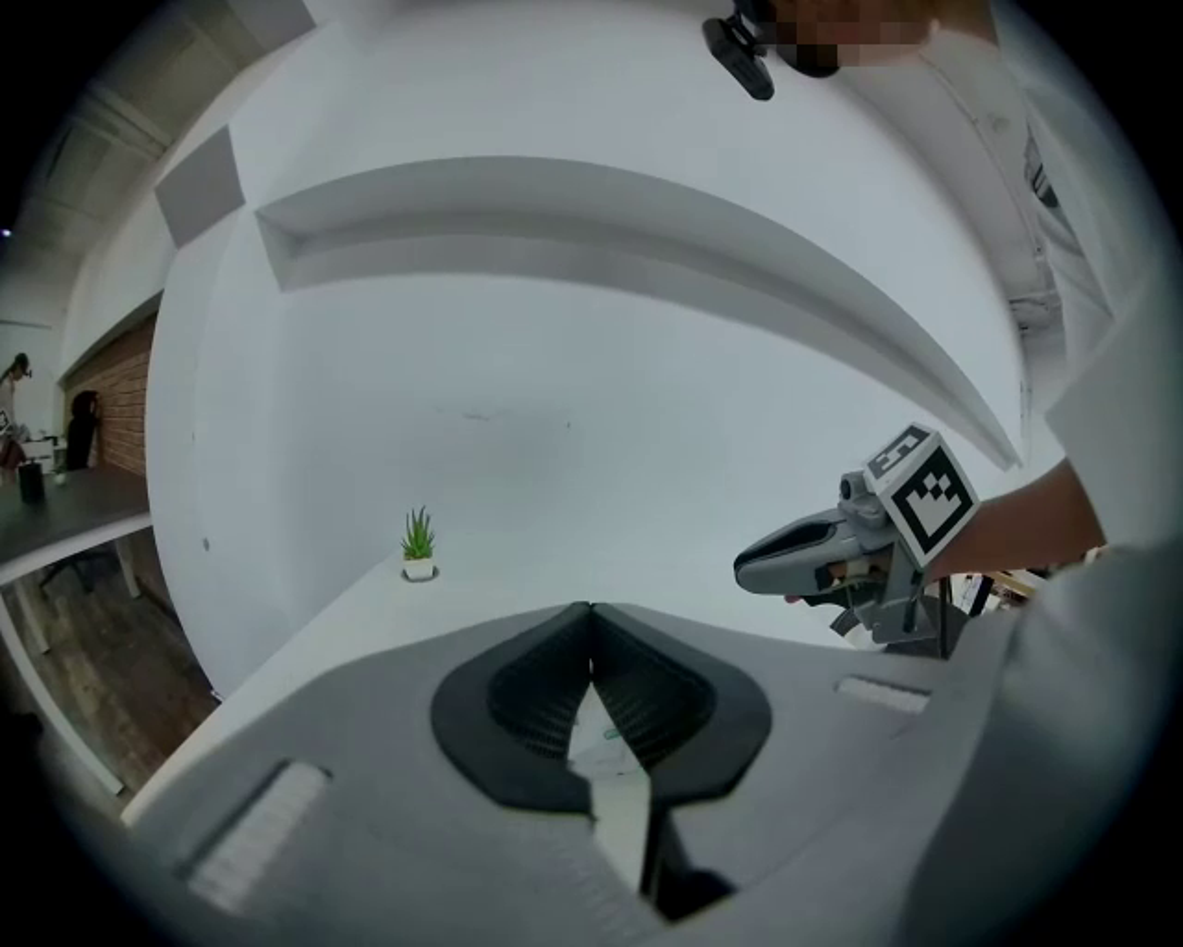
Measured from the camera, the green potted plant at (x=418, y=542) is 425 mm away.
